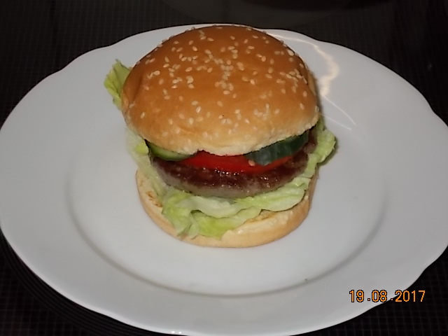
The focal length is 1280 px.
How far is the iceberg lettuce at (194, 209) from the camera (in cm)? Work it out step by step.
Endpoints: (104, 84), (334, 150)
Physical span ≈ 13.3 cm
Apparent span = √((334 - 104)² + (150 - 84)²) = 239 px
Depth = focal length · physical span / apparent span = 1280 · 13.3 / 239 = 71.2 cm
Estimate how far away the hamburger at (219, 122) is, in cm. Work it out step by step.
Endpoints: (128, 135), (334, 136)
Physical span ≈ 11.3 cm
Apparent span = √((334 - 128)² + (136 - 135)²) = 206 px
Depth = focal length · physical span / apparent span = 1280 · 11.3 / 206 = 70.2 cm
